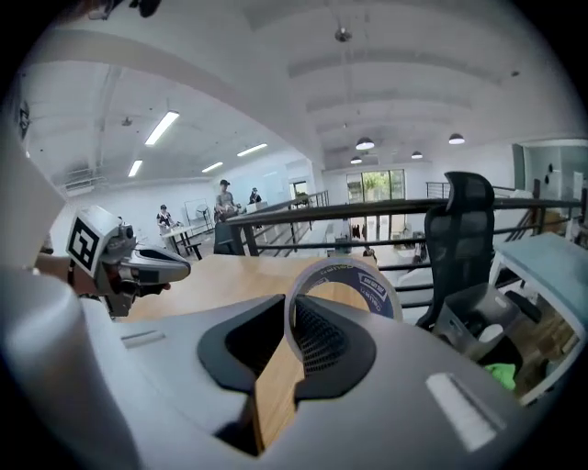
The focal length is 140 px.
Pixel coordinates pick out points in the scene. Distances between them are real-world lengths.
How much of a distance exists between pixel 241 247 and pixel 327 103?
4.52m

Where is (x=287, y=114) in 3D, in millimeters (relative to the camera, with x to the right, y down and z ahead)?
(-142, -2332, 2302)

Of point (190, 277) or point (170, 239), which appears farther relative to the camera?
point (170, 239)

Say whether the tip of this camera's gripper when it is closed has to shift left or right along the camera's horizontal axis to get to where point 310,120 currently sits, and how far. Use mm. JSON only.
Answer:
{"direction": "right", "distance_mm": 559}

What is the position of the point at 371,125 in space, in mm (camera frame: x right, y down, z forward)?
(3014, -4102, 4219)

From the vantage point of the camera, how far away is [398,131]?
14.717ft

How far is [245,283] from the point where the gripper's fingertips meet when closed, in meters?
0.62

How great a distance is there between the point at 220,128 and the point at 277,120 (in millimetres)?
2990

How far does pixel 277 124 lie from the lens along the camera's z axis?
6.618 ft

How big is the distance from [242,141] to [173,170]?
3395 millimetres

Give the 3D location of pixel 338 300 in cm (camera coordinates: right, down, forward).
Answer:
(15.7, 24.9, 44.8)

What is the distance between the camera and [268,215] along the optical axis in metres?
0.92

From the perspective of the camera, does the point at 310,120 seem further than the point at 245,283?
Yes

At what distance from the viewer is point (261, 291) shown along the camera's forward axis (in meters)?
0.57

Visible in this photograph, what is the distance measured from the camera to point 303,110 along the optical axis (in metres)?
3.39

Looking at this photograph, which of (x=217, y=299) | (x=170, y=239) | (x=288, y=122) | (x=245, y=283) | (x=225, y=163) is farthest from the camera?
(x=225, y=163)

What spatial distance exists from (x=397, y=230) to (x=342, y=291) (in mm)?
9148

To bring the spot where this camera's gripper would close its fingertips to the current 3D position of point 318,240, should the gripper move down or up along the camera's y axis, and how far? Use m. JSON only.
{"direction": "down", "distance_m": 0.171}

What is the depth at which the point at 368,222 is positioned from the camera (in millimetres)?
7639

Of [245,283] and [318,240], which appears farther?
[318,240]

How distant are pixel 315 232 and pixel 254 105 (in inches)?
117.64

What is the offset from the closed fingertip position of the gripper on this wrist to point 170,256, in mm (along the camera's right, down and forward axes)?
(-209, -7, 86)

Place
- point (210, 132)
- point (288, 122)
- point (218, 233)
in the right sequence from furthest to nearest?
point (210, 132)
point (288, 122)
point (218, 233)

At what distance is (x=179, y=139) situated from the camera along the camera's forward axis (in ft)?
10.88

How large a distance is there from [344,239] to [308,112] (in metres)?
6.34

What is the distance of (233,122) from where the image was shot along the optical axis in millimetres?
3491

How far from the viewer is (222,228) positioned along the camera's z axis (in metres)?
1.90
